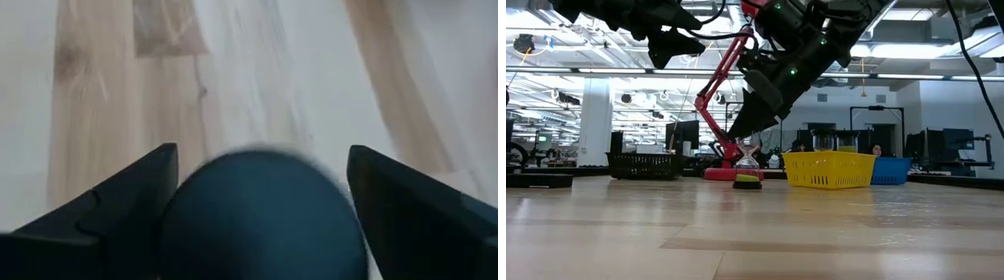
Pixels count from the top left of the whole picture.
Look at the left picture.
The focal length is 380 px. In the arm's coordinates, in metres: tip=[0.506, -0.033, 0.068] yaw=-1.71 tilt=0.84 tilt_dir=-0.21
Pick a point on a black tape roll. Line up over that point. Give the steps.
Black tape roll: pixel (261, 225)
Where the gripper would land: (238, 211)
Error right in the picture ≈ -0.006 m (measured parallel to the ground, though from here the point appears right of the landing spot)
Error up in the picture ≈ -0.022 m
Picture right, in the arm's axes = (cos(yaw), sin(yaw)) = (cos(-1.71), sin(-1.71)) = (-0.139, -0.990)
Picture up, in the arm's axes = (-sin(yaw), cos(yaw)) = (0.990, -0.139)
Move = error right × picture right + error up × picture up = -0.006 × (-0.139, -0.990) + (-0.022) × (0.990, -0.139) = (-0.021, 0.009) m
Goal = tip + move = (0.506, -0.033) + (-0.021, 0.009) = (0.485, -0.024) m
Distance to move = √((-0.021)² + 0.009²) = 0.023 m
Already lined up (within 0.02 m)? 0.023 ≥ 0.02, so no
